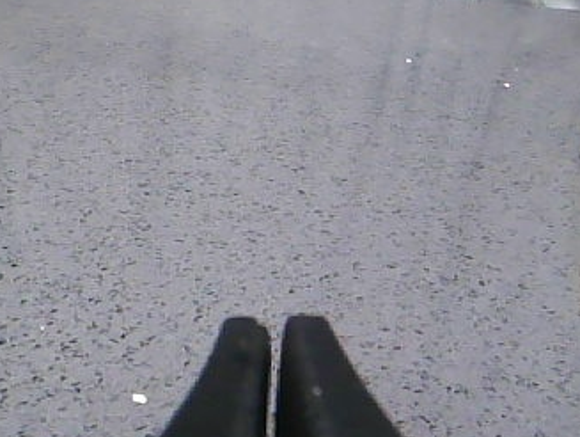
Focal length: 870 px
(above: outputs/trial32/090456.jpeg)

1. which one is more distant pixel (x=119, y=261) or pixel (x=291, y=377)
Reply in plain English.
The more distant is pixel (x=119, y=261).
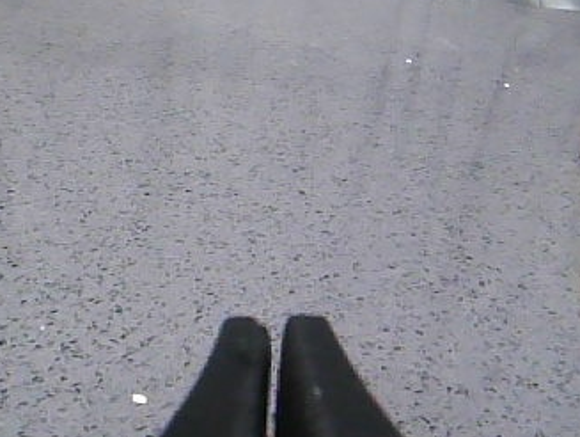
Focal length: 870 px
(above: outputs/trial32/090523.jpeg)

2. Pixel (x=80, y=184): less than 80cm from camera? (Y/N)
Y.
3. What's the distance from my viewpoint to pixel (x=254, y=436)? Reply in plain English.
The camera is 8.8cm from pixel (x=254, y=436).
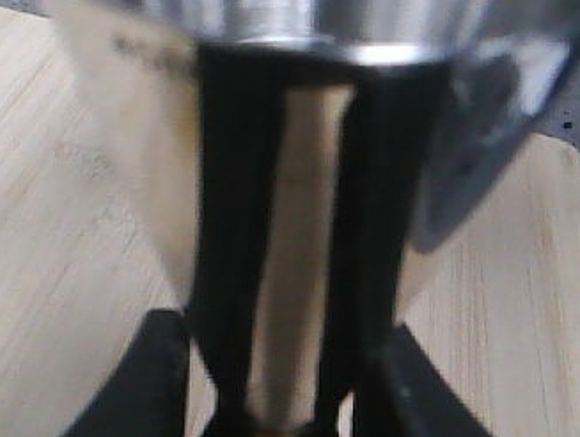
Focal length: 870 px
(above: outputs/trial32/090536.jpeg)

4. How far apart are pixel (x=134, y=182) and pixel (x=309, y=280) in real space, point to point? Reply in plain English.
Roughly 2.0cm in a straight line.
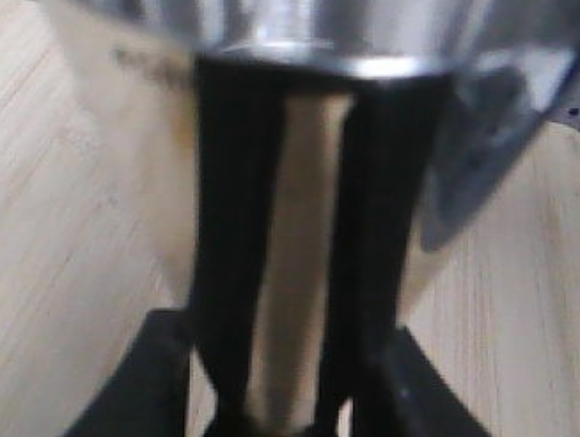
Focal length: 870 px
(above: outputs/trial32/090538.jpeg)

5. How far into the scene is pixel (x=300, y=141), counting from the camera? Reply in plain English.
Looks like 6.9cm.
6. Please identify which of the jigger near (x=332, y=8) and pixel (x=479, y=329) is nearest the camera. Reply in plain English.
The jigger near (x=332, y=8) is nearer the lens.
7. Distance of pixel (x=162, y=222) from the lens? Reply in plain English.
Depth: 8.6cm.
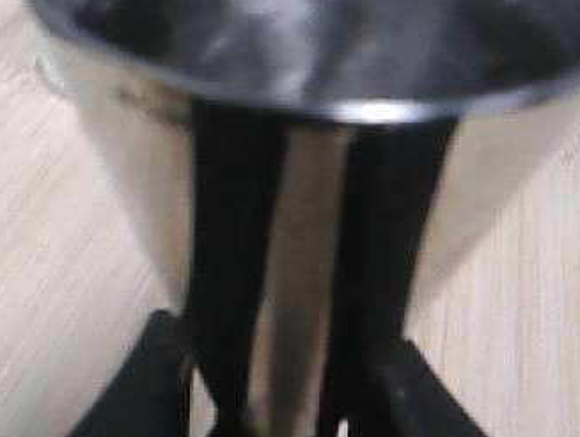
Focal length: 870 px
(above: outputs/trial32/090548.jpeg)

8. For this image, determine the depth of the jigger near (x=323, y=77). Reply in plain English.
Estimated at 10.2cm.
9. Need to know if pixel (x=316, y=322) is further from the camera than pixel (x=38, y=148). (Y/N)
N.
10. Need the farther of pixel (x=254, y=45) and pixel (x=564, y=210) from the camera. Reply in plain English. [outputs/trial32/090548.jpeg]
Pixel (x=564, y=210) is more distant.
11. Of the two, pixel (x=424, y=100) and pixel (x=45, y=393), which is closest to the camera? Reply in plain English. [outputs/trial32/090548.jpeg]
Pixel (x=424, y=100) is nearer the lens.
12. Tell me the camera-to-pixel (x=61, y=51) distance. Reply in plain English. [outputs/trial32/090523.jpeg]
The camera is 51.4cm from pixel (x=61, y=51).
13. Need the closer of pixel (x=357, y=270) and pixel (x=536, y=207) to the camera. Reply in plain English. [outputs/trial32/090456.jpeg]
The closer one is pixel (x=357, y=270).
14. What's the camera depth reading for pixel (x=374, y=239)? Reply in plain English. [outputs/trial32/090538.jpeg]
Looks like 8.2cm.
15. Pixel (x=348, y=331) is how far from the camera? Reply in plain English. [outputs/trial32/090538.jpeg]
Roughly 9.5cm.
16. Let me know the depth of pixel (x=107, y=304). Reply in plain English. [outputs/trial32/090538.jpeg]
The depth is 21.9cm.
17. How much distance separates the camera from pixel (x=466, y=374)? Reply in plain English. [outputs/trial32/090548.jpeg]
20.2cm, roughly.
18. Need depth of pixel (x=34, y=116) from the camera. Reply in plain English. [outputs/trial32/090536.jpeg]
Around 27.7cm.
